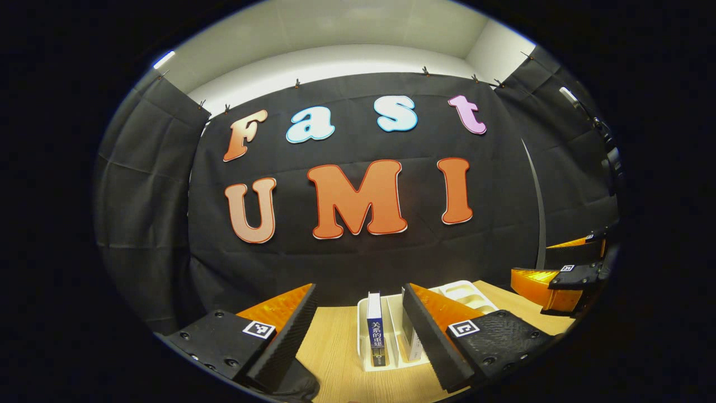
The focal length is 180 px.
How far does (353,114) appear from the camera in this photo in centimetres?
74.9

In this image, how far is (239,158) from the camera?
760mm

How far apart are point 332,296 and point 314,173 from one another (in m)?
0.66

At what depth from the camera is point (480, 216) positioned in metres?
0.74

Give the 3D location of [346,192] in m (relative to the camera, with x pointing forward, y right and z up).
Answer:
(0.741, -0.040, 0.064)

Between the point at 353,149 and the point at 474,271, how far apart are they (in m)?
0.93

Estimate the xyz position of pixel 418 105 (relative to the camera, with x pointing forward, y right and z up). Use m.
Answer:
(0.739, 0.317, 0.584)

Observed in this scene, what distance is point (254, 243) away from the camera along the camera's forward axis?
75.9 cm

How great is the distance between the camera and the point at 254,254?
2.490 feet

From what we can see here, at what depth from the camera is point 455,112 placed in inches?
28.98

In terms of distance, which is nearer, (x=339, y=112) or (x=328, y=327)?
(x=328, y=327)

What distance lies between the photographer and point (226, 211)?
761 millimetres

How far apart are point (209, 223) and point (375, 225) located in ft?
3.00

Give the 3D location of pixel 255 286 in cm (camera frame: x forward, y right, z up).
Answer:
(76.3, -54.3, -49.3)

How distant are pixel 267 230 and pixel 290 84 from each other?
93.6 cm

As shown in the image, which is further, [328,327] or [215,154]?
[215,154]

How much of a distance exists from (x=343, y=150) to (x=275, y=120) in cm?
42.7

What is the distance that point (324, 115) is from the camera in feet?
2.48

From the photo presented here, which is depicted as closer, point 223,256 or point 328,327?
point 328,327

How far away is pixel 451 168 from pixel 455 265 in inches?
20.92

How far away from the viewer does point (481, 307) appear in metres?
0.35
